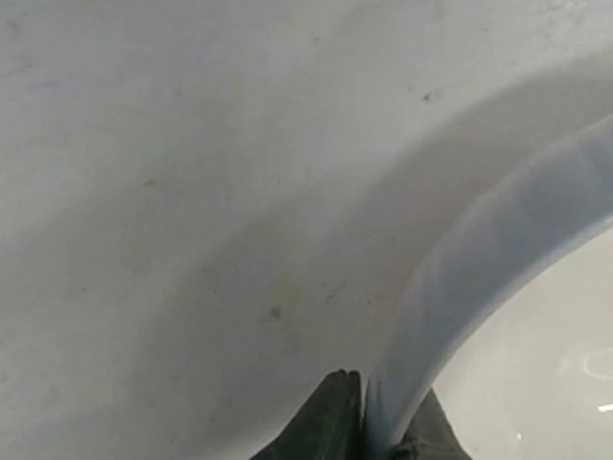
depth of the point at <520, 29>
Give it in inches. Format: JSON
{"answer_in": 6.2}
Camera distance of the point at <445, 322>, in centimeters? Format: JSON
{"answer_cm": 10.3}
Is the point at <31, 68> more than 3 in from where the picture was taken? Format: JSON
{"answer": true}
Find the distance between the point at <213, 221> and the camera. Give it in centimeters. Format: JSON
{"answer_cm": 15.0}
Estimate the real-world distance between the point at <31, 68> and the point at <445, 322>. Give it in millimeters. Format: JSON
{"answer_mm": 75}
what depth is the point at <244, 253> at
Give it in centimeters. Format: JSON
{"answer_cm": 15.4}
